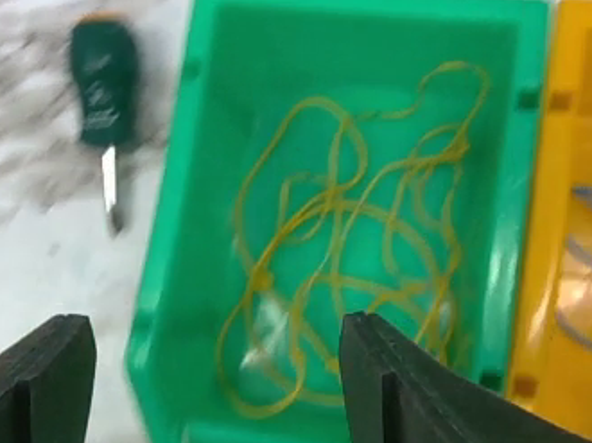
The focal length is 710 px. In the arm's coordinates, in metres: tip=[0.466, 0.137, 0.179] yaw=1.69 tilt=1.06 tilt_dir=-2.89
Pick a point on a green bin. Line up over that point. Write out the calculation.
Green bin: at (158, 323)
Going straight down, the gripper lands at: (312, 343)
Offset right in the image ≈ -0.043 m
Offset up in the image ≈ 0.005 m
Image right, in the arm's axes = (cos(yaw), sin(yaw)) = (cos(1.69), sin(1.69)) = (-0.119, 0.993)
Image up, in the arm's axes = (-sin(yaw), cos(yaw)) = (-0.993, -0.119)
Move = offset right × image right + offset up × image up = -0.043 × (-0.119, 0.993) + 0.005 × (-0.993, -0.119) = (0.000, -0.043) m
New position = tip + move = (0.466, 0.137) + (0.000, -0.043) = (0.466, 0.094) m
Distance to move = √(0.000² + (-0.043)²) = 0.043 m
Already lined up (within 0.02 m)? 0.043 ≥ 0.02, so no
